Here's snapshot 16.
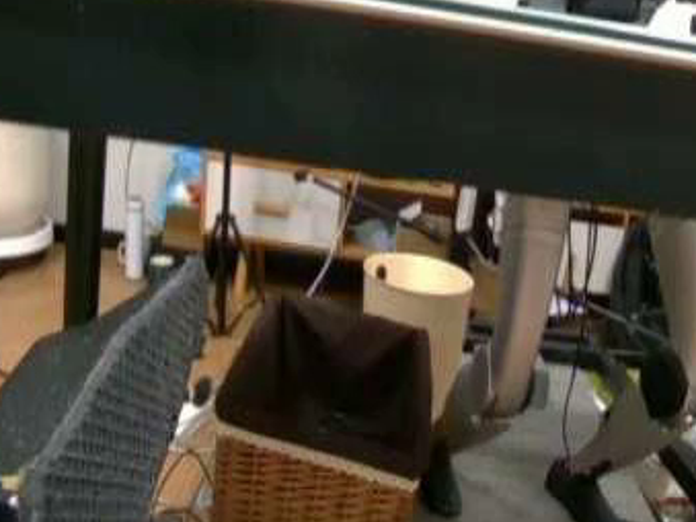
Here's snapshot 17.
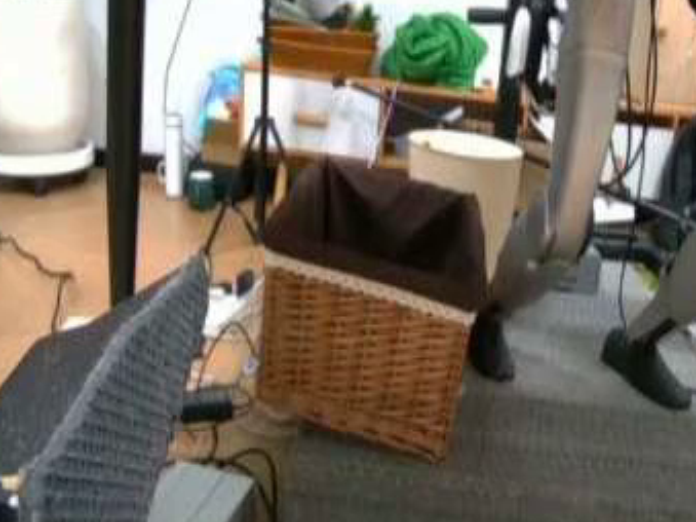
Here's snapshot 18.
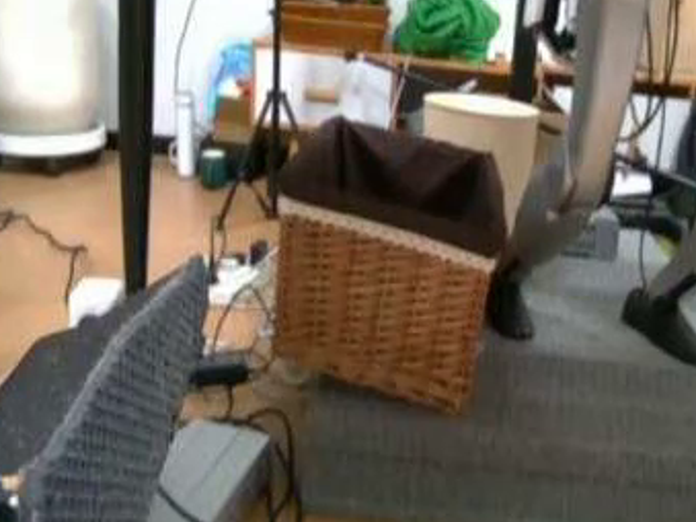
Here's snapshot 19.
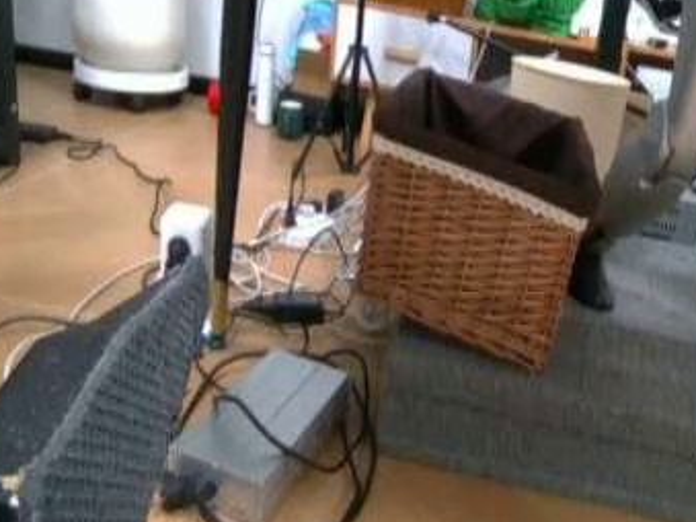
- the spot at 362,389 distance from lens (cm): 108
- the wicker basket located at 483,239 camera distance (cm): 91
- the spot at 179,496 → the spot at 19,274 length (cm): 66
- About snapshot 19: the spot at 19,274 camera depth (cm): 132
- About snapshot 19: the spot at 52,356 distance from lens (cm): 9
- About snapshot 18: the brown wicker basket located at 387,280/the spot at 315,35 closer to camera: brown wicker basket located at 387,280
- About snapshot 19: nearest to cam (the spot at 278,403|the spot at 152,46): spot at 278,403
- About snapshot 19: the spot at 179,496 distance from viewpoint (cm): 83
